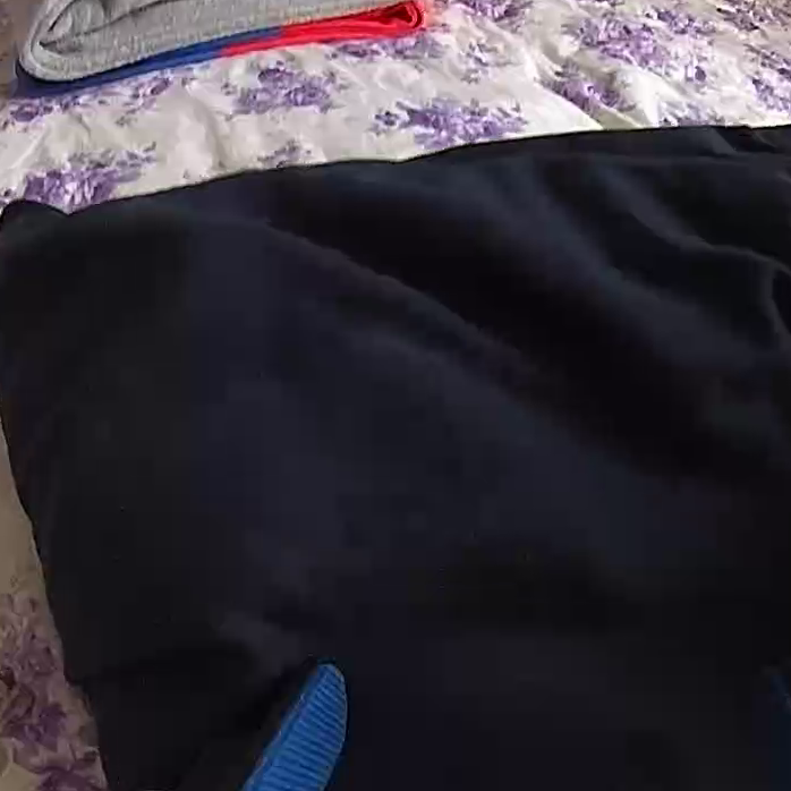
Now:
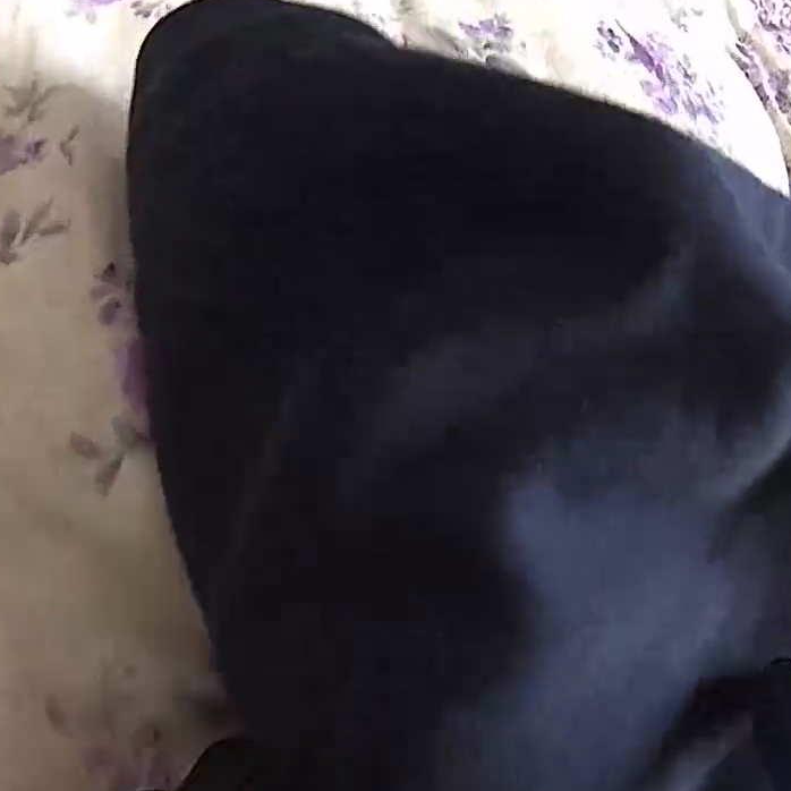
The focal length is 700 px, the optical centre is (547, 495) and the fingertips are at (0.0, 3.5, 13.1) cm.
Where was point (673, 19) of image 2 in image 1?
[464, 79]
